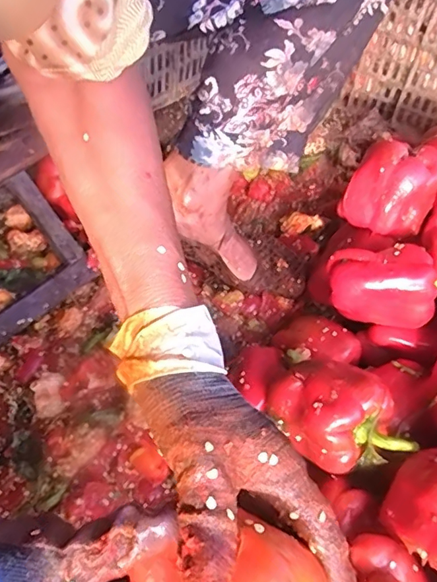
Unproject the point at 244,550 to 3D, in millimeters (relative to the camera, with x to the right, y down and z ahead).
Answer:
(11, 114, 216)

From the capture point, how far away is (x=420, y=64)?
803mm

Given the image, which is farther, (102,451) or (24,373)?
(24,373)

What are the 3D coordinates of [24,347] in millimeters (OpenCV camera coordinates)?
(-205, 60, 522)

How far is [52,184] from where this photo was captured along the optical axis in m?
0.600

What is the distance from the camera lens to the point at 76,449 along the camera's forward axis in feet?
1.458

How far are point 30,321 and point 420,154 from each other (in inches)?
18.07

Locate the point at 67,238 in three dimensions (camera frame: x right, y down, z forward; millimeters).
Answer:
(-182, -63, 599)

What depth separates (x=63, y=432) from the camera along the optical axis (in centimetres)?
45.4

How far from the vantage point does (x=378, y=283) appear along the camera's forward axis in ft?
1.546

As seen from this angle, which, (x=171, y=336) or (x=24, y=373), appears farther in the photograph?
(x=24, y=373)

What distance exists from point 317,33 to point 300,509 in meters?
0.373

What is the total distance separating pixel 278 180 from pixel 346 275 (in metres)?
0.295

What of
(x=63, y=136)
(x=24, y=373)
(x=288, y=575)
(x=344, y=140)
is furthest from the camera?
(x=344, y=140)

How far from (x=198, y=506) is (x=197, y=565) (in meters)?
0.023

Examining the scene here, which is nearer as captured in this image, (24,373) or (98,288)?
(24,373)

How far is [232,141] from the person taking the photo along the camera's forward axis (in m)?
0.494

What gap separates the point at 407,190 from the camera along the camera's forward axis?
20.07 inches

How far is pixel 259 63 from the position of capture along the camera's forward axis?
17.28 inches

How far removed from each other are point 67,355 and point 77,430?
4.10 inches

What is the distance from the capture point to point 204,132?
0.492 m

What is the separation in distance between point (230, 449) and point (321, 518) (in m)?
0.062

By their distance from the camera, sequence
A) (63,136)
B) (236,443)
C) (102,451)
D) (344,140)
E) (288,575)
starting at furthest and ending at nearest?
(344,140) > (102,451) > (63,136) > (236,443) > (288,575)
